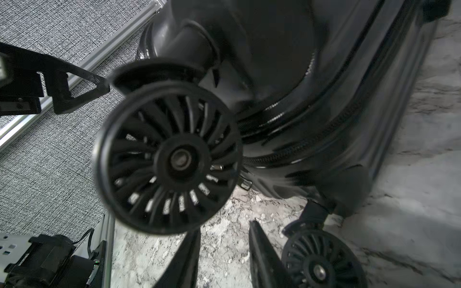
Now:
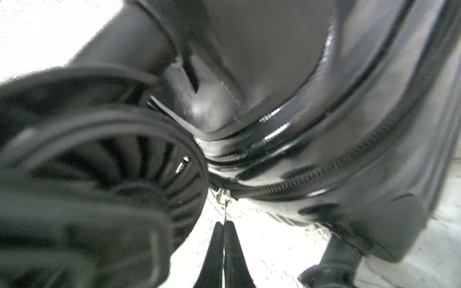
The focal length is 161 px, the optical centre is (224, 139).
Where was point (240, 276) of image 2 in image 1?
moved
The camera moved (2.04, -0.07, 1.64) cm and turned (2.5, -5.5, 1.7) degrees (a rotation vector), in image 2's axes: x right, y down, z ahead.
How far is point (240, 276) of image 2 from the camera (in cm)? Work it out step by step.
In image 1: it moved, so can't triangulate
Depth by eye ≈ 5.9 cm
